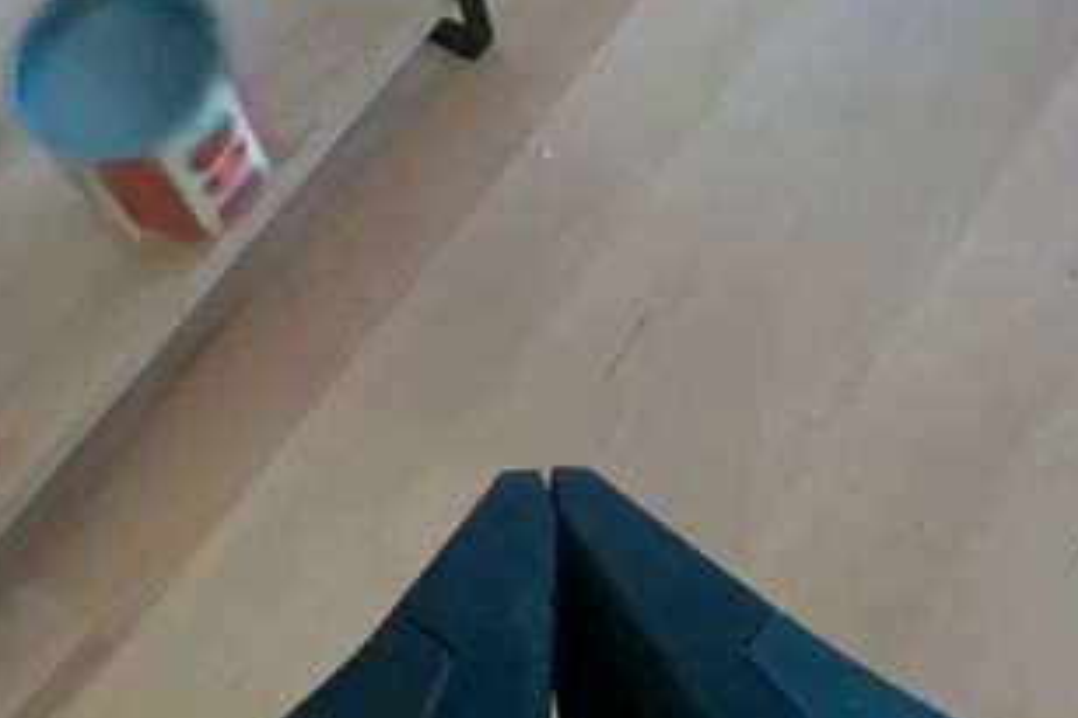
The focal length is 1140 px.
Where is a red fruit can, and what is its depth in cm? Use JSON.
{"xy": [127, 96], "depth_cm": 32.5}
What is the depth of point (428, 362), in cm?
38.2
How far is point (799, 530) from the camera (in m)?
0.334
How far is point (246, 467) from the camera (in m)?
0.380
